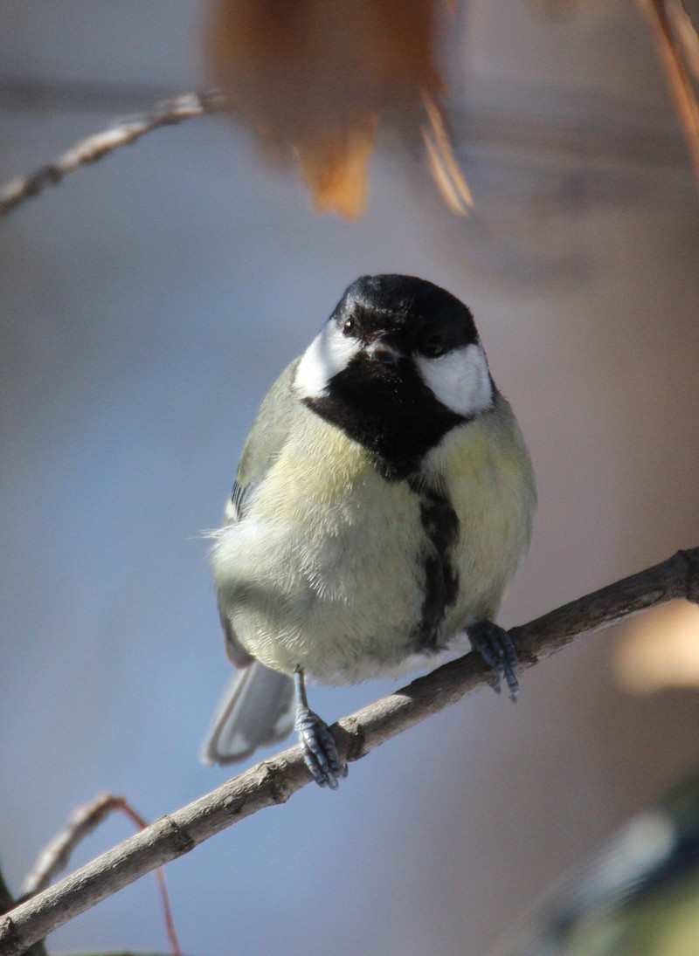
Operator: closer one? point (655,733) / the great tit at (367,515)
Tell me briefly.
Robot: Looks like the great tit at (367,515).
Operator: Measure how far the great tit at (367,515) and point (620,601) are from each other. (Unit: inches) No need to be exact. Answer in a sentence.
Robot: My estimate is 2 inches.
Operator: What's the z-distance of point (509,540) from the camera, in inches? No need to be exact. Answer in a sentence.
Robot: It's 11 inches away.
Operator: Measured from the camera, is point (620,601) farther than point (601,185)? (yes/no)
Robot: No.
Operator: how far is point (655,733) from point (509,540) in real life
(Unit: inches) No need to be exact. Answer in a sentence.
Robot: It's about 5 inches.
